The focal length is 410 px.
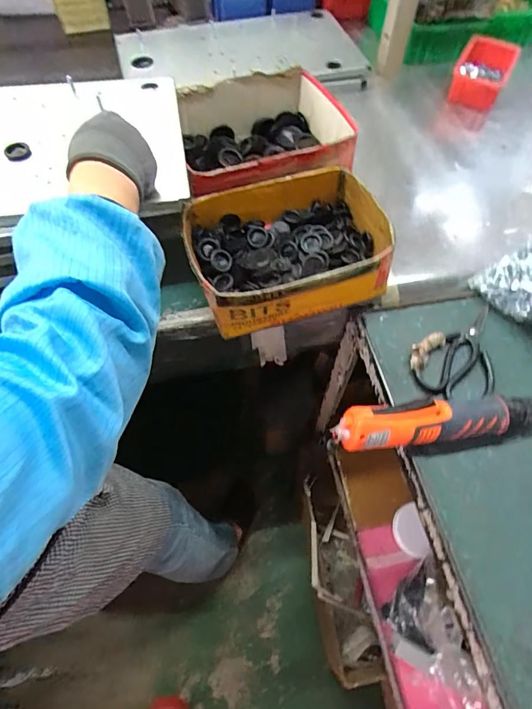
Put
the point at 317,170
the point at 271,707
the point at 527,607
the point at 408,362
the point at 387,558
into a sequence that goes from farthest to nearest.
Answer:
the point at 271,707 → the point at 387,558 → the point at 317,170 → the point at 408,362 → the point at 527,607

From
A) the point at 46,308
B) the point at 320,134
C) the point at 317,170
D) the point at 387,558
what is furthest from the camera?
the point at 387,558

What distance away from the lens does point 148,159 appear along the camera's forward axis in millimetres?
435

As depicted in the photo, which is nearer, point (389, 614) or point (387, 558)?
point (389, 614)

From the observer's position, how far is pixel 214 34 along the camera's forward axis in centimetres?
81.6

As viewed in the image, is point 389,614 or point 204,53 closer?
point 389,614

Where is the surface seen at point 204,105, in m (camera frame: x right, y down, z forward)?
(-0.096, -0.393, 0.645)

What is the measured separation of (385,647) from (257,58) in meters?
1.074

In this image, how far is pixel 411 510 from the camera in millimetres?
769

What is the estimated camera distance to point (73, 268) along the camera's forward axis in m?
0.278

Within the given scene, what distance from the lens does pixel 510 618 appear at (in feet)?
1.212

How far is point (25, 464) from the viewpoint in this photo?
0.663ft

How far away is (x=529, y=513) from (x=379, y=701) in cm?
76.6

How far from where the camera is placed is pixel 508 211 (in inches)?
26.80

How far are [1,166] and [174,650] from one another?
105.3cm

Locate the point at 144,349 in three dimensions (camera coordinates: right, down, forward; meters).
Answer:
(-0.090, -0.004, 0.309)

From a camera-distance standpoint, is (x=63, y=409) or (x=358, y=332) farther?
(x=358, y=332)

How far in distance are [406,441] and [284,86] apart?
1.946 feet

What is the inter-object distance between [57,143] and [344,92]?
1.980 feet

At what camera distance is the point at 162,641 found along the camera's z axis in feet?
3.241

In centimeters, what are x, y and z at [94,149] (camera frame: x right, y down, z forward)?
(-15.8, -19.0, 38.2)

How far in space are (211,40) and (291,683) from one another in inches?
55.05

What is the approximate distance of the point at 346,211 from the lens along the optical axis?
582 mm
